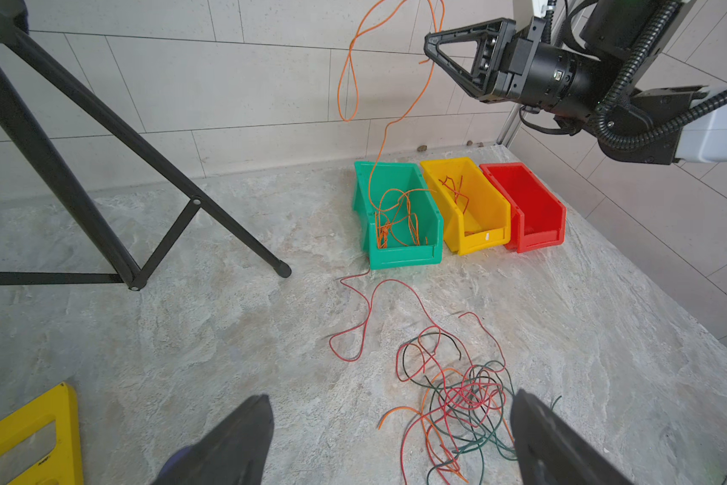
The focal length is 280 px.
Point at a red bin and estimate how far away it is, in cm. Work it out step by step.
Position in the image: (537, 209)
Opposite edges: (515, 163), (542, 247)
Size in the image = sqrt((542 - 515)^2 + (247 - 163)^2) = 88 px
True size ≈ 18.4 cm
Depth = focal length * true size / size in the image = 280 * 18.4 / 88 = 58.5 cm
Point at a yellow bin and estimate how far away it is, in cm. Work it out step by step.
Position in the image: (474, 207)
Opposite edges: (456, 158), (485, 248)
Size in the image = sqrt((485 - 456)^2 + (248 - 158)^2) = 95 px
True size ≈ 18.7 cm
Depth = focal length * true size / size in the image = 280 * 18.7 / 95 = 55.1 cm
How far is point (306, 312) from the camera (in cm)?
38.9
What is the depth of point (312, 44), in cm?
47.5
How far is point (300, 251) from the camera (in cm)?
44.6
